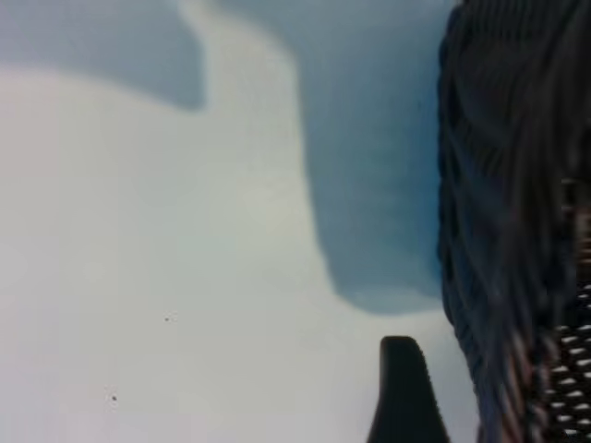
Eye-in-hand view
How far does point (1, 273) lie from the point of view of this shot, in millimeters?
approximately 155 millimeters
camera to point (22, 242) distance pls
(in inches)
approximately 6.0 inches
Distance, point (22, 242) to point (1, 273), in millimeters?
approximately 13 millimeters
